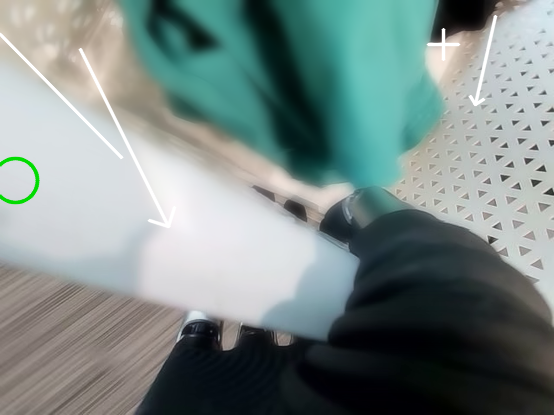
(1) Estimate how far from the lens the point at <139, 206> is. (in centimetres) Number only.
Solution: 5.0
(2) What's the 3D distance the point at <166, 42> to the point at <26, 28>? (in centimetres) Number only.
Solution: 9.9
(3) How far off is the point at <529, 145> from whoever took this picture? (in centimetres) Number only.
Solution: 19.5
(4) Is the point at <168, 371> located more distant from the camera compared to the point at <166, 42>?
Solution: no
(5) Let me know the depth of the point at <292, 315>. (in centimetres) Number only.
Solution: 6.2
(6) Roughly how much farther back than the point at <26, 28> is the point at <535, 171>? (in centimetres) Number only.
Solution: 3.4
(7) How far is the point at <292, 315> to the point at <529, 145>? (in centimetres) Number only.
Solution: 22.5
